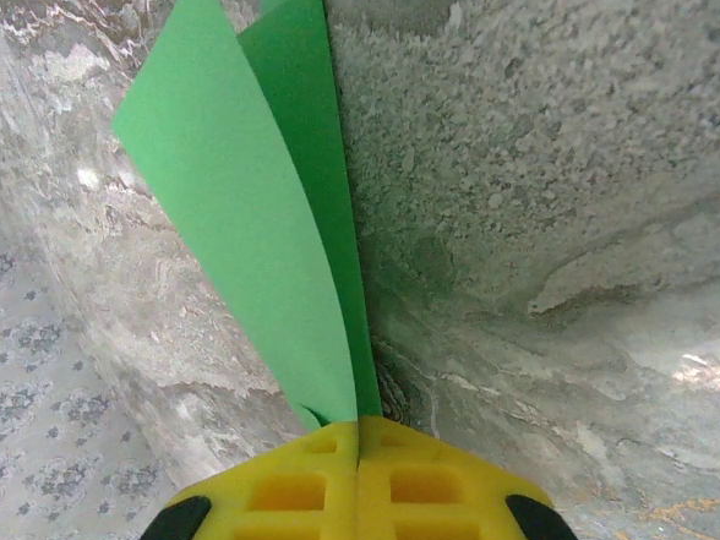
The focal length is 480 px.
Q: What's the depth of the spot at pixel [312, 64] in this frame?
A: 4 in
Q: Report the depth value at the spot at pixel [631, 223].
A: 3 in
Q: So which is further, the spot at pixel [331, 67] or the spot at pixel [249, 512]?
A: The spot at pixel [331, 67]
